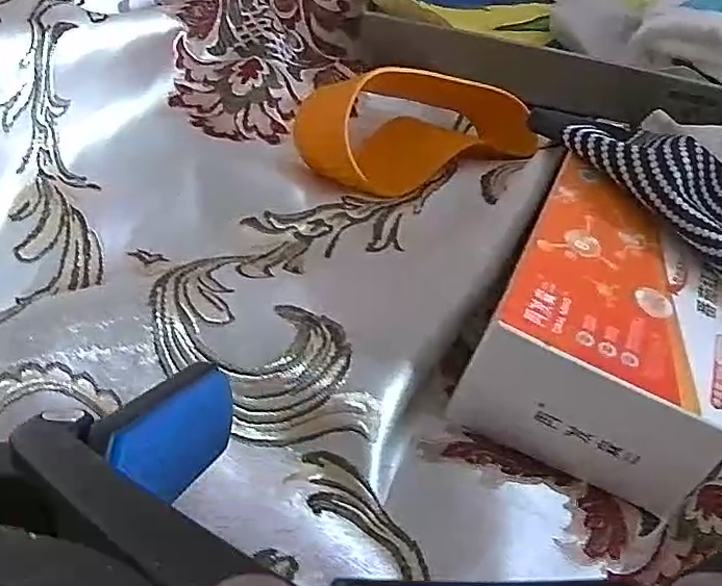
the orange box seen at 607,331 vs the orange strap seen at 401,131, which is further away -> the orange strap
Under 78 centimeters from the camera, the white sock seen at 702,33? True or false? -> true
camera to the tray seen at 528,62 distance pls -> 33.9 centimeters
